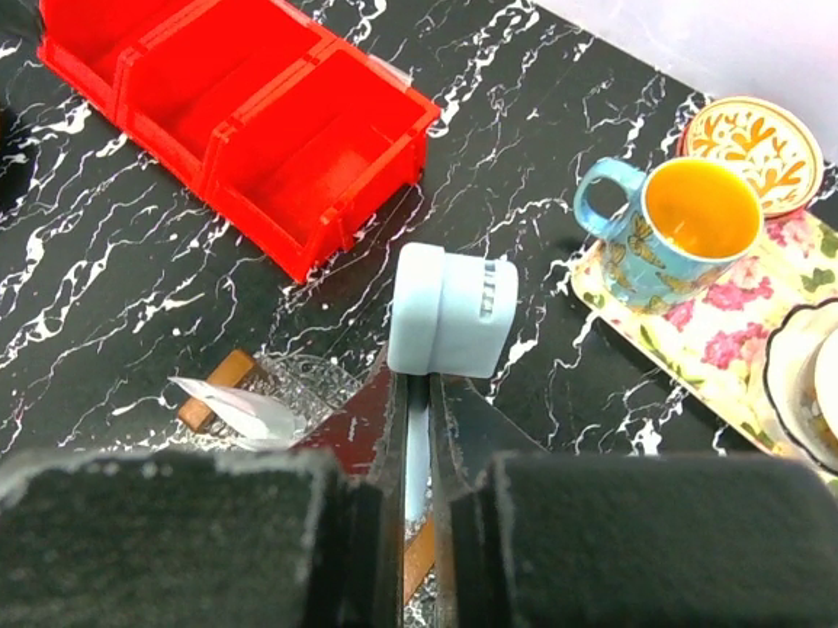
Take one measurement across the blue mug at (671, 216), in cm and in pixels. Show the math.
Physical size: about 11.2 cm
Opposite edges: (605, 247), (746, 183)
Size in the image = sqrt((746 - 605)^2 + (247 - 183)^2) = 155 px
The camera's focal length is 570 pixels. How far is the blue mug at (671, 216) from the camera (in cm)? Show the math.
Distance = focal length * physical size / size in the image = 570 * 11.2 / 155 = 41.2 cm
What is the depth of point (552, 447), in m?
0.449
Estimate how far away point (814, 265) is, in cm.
50.9
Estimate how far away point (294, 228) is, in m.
0.513
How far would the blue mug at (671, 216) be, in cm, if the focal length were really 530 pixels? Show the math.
Distance = focal length * physical size / size in the image = 530 * 11.2 / 155 = 38.3 cm
